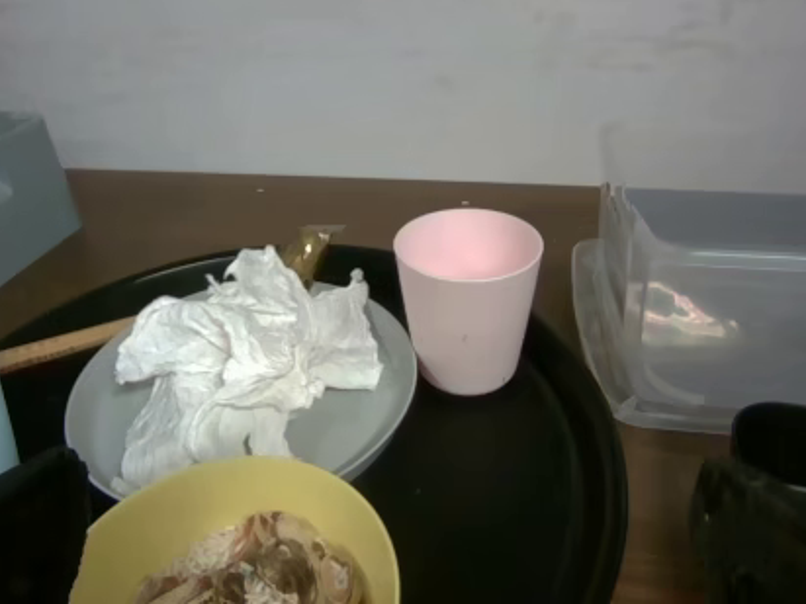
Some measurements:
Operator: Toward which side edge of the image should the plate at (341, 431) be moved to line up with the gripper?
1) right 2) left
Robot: 1)
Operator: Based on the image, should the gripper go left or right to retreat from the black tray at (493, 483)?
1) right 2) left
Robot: 2)
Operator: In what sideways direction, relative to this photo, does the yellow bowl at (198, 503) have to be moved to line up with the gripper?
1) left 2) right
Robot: 2)
